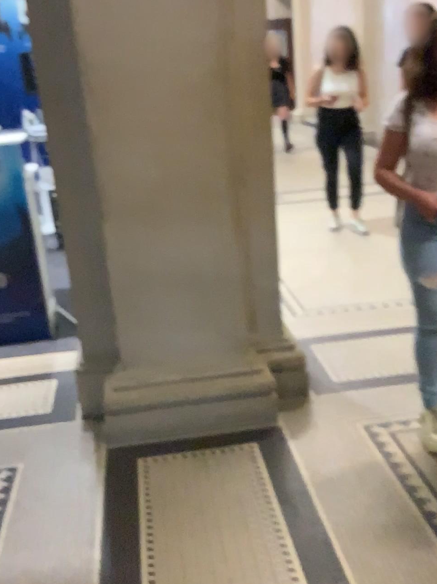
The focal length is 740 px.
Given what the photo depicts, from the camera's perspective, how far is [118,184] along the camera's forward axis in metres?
2.79

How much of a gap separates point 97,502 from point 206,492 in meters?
0.39

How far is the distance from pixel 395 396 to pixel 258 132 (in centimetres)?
128

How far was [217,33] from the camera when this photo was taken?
272cm

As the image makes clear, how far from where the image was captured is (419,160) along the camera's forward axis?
106 inches

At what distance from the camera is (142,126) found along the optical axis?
274 cm

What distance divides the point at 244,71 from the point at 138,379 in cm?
128

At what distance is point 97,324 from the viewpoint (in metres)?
3.12

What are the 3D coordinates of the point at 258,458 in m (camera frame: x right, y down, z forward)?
(0.16, 0.65, 2.83)

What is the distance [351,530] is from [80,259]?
154cm

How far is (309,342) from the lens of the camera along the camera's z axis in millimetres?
3941

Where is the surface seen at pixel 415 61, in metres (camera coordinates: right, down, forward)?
(0.70, -0.82, 2.68)

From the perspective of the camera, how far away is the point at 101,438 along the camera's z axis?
3.02m

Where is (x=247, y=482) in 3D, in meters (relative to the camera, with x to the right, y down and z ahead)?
(0.11, 0.70, 2.66)

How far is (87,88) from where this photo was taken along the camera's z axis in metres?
2.80

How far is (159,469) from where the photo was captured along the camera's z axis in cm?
280
